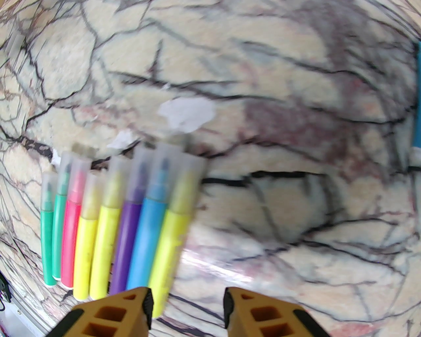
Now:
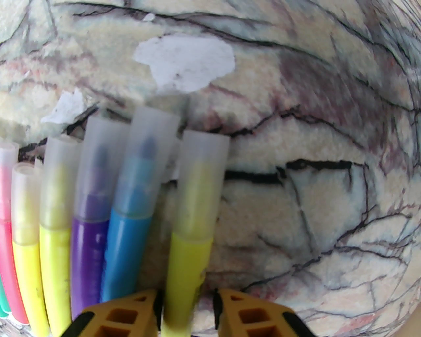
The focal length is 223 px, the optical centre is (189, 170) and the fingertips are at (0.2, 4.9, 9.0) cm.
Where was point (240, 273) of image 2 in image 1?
[223, 249]
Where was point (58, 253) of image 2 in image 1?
[111, 223]
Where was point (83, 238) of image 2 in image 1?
[128, 213]
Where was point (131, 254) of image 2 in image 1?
[153, 224]
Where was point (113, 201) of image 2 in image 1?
[145, 192]
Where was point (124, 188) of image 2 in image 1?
[151, 185]
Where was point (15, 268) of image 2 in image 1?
[75, 238]
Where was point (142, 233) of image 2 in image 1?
[160, 211]
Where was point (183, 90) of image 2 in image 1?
[186, 131]
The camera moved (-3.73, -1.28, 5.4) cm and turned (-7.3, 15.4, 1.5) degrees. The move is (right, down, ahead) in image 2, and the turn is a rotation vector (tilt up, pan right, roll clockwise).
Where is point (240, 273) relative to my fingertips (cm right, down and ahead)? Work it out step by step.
Match in image 1: (223, 249)
Lens distortion: small
Without the rotation = (223, 249) rotated by (7.3, -15.4, -1.5) degrees = (164, 218)
Disparity in x = 164 - 240 = -76 px
Pixels from centre = 164 - 189 = -25 px
Depth = (focal length * move right - pixels from centre * move ahead) / disparity = (223 * (-3.73) - (-25) * 5.4) / (-76) = (-831.79 - (-135)) / (-76) = -696.79 / (-76) = 9.2 cm
Right of the camera: about 2.3 cm
Down from the camera: about 4.7 cm
From the fingertips = (right, down, depth) - fingertips = (2.3, 4.7, 9.2) - (0.2, 4.9, 9.0) = (2.1, -0.2, 0.2) cm
Between the fingers? maybe
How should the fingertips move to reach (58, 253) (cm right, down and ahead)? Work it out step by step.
Match in image 1: (111, 223)
Lens distortion: too large to triangulate
Depth: about 7.5 cm
Right of the camera: about -5.5 cm
Down from the camera: about 3.5 cm
From the fingertips = (right, down, depth) - fingertips = (-5.5, 3.5, 7.5) - (0.2, 4.9, 9.0) = (-5.7, -1.4, -1.5) cm
Between the fingers? no
